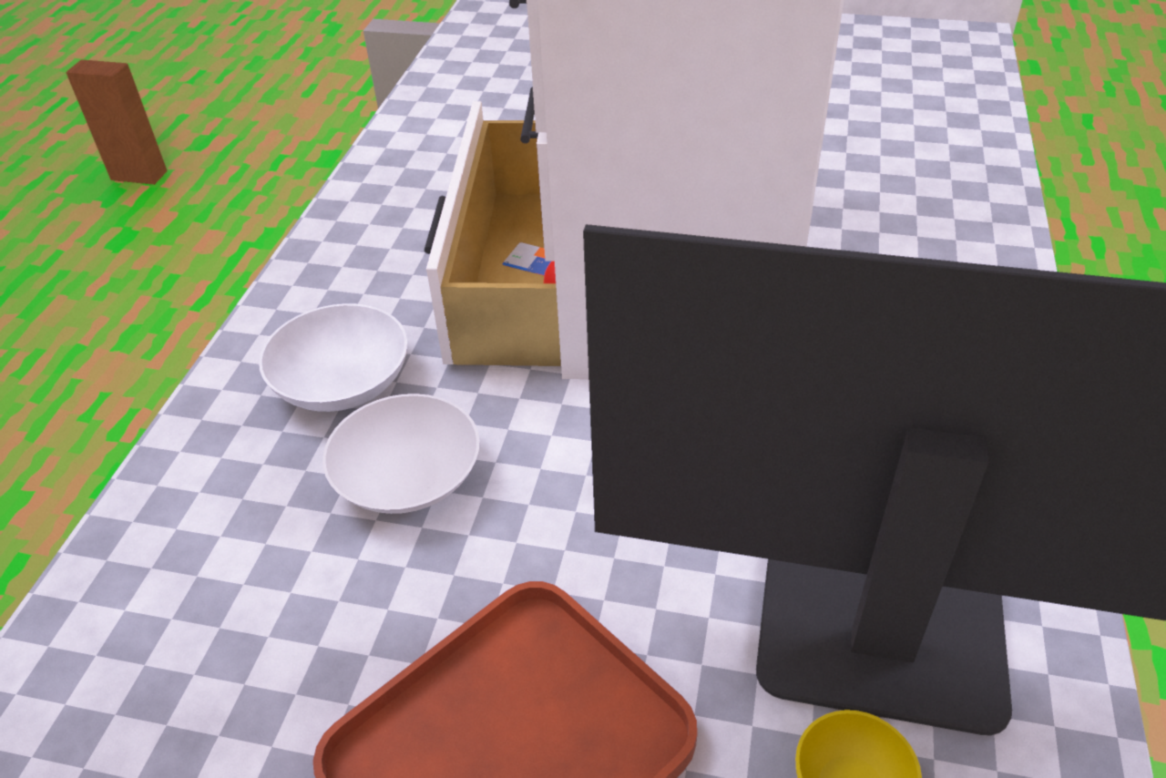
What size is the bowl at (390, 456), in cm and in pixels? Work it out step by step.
Real span ≈ 16.6 cm
Endpoints: (325, 475), (477, 432)
Span in the image = √((477 - 325)² + (475 - 432)²) = 158 px
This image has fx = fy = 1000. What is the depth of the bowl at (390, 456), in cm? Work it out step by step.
Depth = focal length × real span / span in the image = 1000 × 16.6 / 158 = 105.1 cm
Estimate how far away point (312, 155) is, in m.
3.332
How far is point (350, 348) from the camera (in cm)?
123.6
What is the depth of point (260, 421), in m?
1.162
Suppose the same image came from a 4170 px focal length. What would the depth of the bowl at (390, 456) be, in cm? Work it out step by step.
Depth = focal length × real span / span in the image = 4170 × 16.6 / 158 = 438.1 cm
